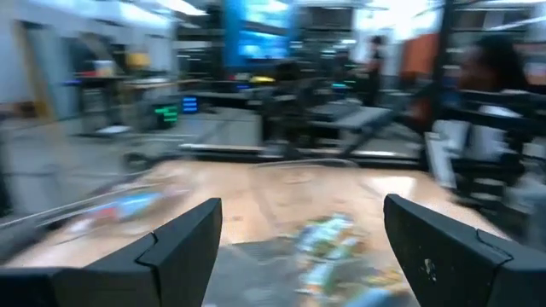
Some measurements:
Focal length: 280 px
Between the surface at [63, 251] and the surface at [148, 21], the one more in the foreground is the surface at [63, 251].
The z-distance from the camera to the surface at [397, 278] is 34 cm.
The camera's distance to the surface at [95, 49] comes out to 347 cm.
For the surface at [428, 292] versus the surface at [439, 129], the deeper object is the surface at [439, 129].
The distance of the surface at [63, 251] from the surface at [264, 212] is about 30 cm.
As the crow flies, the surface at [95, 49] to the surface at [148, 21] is 105 cm.
